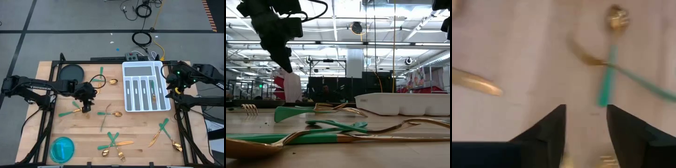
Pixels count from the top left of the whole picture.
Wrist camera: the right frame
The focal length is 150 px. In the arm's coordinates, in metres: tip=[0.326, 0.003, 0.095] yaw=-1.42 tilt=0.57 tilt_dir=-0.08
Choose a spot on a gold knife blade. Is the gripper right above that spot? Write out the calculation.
Gold knife blade: at (464, 80)
Going straight down, the gripper lands at: (571, 114)
Offset right in the picture ≈ -0.140 m
Offset up in the picture ≈ 0.043 m
Picture right, in the arm's axes = (cos(yaw), sin(yaw)) = (cos(-1.42), sin(-1.42)) = (0.150, -0.989)
Picture up, in the arm's axes = (-sin(yaw), cos(yaw)) = (0.989, 0.150)
Move = offset right × picture right + offset up × picture up = -0.140 × (0.150, -0.989) + 0.043 × (0.989, 0.150) = (0.022, 0.145) m
Goal = tip + move = (0.326, 0.003) + (0.022, 0.145) = (0.348, 0.148) m
Length of the move = √(0.022² + 0.145²) = 0.147 m
Lined up (within 0.02 m)? 0.147 ≥ 0.02, so no
